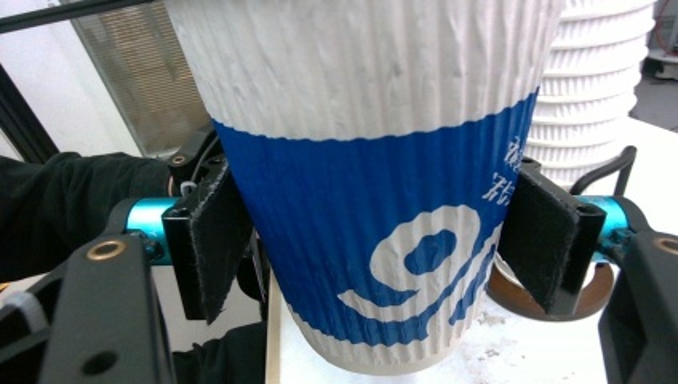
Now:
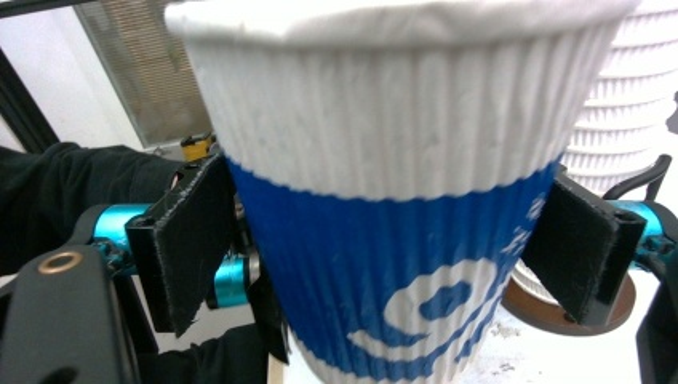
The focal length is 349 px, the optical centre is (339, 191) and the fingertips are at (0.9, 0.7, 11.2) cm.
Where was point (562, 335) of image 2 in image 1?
[544, 321]
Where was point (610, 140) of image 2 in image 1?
[575, 133]
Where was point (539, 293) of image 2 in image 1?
[519, 282]
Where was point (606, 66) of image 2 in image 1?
[567, 64]
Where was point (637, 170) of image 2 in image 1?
[603, 161]
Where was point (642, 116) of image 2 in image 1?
[603, 110]
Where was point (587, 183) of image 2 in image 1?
[558, 174]
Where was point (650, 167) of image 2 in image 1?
[616, 157]
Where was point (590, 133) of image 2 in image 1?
[557, 128]
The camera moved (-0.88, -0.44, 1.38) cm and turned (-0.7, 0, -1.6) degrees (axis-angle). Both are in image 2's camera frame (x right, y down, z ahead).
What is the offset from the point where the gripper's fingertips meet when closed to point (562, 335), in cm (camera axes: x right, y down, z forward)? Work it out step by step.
Match in image 1: (544, 321)
Lens distortion: small
With the camera's turn undone = (544, 321) rotated by (0.7, 0, 1.6) degrees = (539, 322)
Disparity in x = 539 − 562 = -23 px
Pixels from centre = 539 − 339 = 200 px
Depth = (focal length × move right − pixels from centre × move ahead) ÷ disparity = (349 × (-0.88) − 200 × 1.38) ÷ (-23) = (-307.12 − 276) ÷ (-23) = -583.12 ÷ (-23) = 25.4 cm
Right of the camera = (x − centre x) × depth ÷ focal length = (562 − 339) × 25.4 ÷ 349 = 16.2 cm
Down from the camera = (y − centre y) × depth ÷ focal length = (335 − 191) × 25.4 ÷ 349 = 10.5 cm
From the fingertips = (right, down, depth) − fingertips = (16.2, 10.5, 25.4) − (0.9, 0.7, 11.2) = (15.3, 9.8, 14.2) cm
Would closing now pinch that exact spot? no
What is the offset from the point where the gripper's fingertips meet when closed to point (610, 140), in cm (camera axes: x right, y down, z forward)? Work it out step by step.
Match in image 1: (575, 133)
Lens distortion: small
With the camera's turn undone = (575, 133) rotated by (0.7, 0, 1.6) degrees = (577, 135)
Disparity in x = 577 − 610 = -33 px
Pixels from centre = 577 − 339 = 238 px
Depth = (focal length × move right − pixels from centre × move ahead) ÷ disparity = (349 × (-0.88) − 238 × 1.38) ÷ (-33) = (-307.12 − 328.44) ÷ (-33) = -635.56 ÷ (-33) = 19.3 cm
Right of the camera ≈ 15.2 cm
Down from the camera ≈ -2.9 cm
From the fingertips = (right, down, depth) − fingertips = (15.2, -2.9, 19.3) − (0.9, 0.7, 11.2) = (14.3, -3.6, 8.1) cm
Would closing now pinch that exact spot? no
